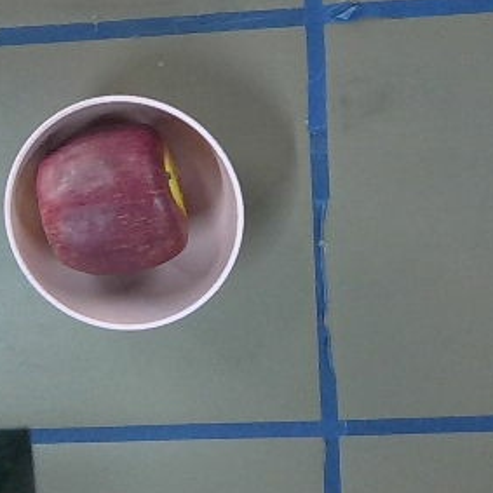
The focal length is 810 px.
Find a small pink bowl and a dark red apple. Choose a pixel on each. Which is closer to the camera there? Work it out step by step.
Small pink bowl: at (147, 298), depth: about 43.0 cm
Dark red apple: at (108, 185), depth: about 38.7 cm
Depths: 38.7 < 43.0
Closer to the camera: dark red apple
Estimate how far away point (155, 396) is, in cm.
47.5
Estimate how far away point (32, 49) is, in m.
0.444
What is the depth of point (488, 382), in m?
0.458
